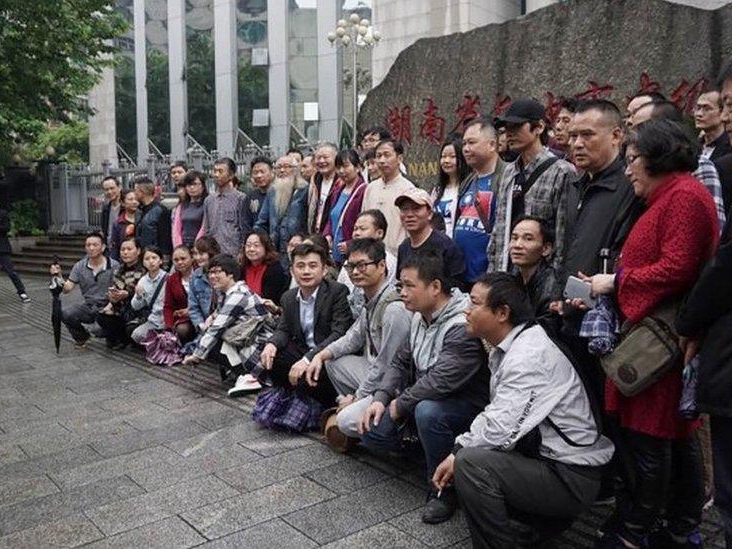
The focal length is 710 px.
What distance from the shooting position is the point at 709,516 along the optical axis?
9.61 feet

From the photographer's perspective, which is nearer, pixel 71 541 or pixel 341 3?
pixel 71 541

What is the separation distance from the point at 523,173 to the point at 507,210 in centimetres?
21

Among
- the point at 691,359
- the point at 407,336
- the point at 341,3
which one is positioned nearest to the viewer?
the point at 691,359

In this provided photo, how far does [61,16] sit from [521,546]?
13.5 metres

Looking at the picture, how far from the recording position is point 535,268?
3.30 metres

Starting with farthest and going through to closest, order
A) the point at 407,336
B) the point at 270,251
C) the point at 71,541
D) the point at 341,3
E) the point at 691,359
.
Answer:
1. the point at 341,3
2. the point at 270,251
3. the point at 407,336
4. the point at 71,541
5. the point at 691,359

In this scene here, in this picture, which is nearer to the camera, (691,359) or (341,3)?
(691,359)

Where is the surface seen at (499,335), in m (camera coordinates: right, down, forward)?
(0.54, 0.25, 2.83)

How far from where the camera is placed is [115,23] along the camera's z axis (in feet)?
47.5

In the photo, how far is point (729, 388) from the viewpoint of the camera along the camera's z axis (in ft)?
6.80

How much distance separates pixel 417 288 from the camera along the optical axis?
10.9 feet

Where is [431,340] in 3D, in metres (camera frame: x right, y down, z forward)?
(0.32, 0.32, 3.45)

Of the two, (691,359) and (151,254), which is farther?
(151,254)

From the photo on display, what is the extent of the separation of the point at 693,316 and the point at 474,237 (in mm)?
2069

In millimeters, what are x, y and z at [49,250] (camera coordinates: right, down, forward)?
(-7635, -580, 17405)

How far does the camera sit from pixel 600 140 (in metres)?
2.94

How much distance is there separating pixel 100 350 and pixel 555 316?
563cm

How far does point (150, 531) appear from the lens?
314 centimetres

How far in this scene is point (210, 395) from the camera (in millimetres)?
5379

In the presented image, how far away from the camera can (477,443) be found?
266 centimetres

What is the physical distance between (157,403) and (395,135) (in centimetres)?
525

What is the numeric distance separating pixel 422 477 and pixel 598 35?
212 inches
